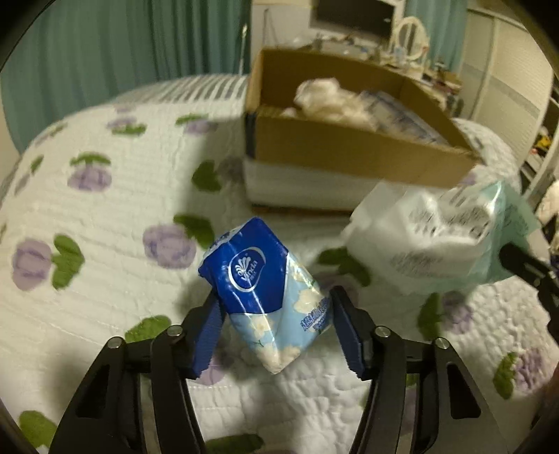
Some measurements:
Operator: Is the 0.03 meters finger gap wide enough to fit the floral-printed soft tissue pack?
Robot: Nope
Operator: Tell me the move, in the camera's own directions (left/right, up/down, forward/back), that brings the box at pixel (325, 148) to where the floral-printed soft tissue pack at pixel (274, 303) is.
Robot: Left 0.036 meters; down 0.095 meters; back 0.044 meters
